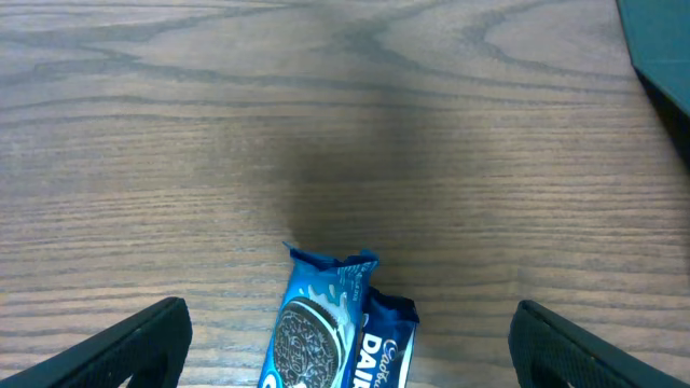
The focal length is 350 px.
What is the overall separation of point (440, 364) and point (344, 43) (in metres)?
0.231

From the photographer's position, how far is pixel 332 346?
172mm

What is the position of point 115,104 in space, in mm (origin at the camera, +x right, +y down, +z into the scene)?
(-168, -65, 251)

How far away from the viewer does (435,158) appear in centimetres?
24.1

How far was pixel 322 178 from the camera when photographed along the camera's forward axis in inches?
9.33

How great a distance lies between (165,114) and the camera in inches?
9.79

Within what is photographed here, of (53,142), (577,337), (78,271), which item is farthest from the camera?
(53,142)

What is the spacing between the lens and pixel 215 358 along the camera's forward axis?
208 millimetres

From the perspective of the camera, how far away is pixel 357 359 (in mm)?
184

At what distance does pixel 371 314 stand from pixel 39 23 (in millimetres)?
329

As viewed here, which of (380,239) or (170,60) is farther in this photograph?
(170,60)

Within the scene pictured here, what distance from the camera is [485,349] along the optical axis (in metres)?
0.210

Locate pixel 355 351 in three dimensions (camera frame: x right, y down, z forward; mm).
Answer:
(4, 83, 184)

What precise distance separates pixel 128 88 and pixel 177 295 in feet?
0.509

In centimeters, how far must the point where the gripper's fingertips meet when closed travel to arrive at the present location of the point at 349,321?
9.0

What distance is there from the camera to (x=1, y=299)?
0.216 metres

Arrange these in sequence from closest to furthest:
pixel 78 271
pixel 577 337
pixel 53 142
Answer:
1. pixel 577 337
2. pixel 78 271
3. pixel 53 142

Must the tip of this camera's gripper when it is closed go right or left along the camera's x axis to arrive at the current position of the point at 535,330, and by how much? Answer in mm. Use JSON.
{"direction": "right", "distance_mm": 46}

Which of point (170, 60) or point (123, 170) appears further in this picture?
point (170, 60)

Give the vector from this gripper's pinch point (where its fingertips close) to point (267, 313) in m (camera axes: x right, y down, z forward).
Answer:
(-0.048, 0.039, 0.120)

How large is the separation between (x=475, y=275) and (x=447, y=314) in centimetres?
3.0

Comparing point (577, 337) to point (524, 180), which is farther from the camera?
point (524, 180)

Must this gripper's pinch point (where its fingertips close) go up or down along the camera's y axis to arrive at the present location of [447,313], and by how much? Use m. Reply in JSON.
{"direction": "down", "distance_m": 0.040}

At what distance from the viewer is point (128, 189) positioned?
0.770ft

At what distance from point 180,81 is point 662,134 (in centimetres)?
35.0

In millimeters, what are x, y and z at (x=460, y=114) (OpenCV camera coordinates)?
(81, -57, 250)

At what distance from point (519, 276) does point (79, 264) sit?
281mm
